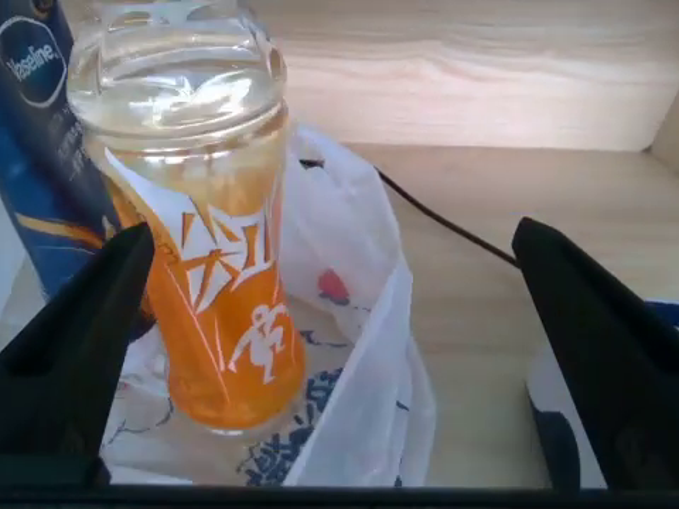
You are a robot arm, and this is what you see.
Q: I need to know if the spot at 512,48 is closer than 99 centimeters to the camera.
1) Yes
2) No
A: 1
Q: camera to the spot at 396,75 distance pls
1) 44.3 centimeters
2) 26.9 centimeters
A: 1
Q: Distance of the spot at 302,262 from the lens?
1) 15.3 centimeters
2) 29.7 centimeters
3) 57.5 centimeters
A: 2
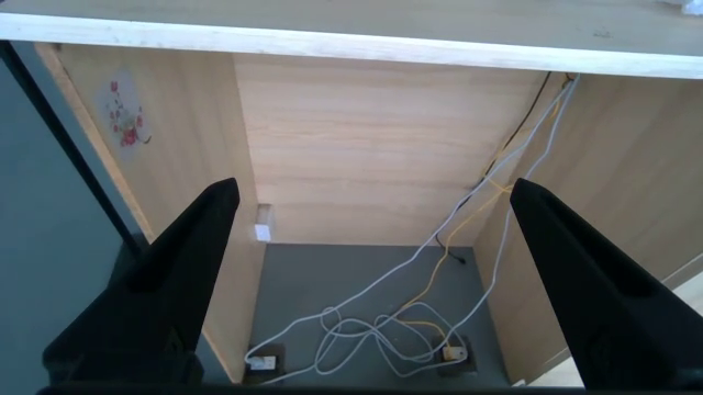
Q: I need to know if the spot at 346,328 is closer than 46 centimeters to the camera.
1) Yes
2) No
A: 2
Q: camera to the spot at 148,191 distance pls
1) 33.1 centimeters
2) 47.7 centimeters
A: 1
Q: Distance of the spot at 326,26 from the lens?
1) 10.4 centimeters
2) 19.6 centimeters
A: 2
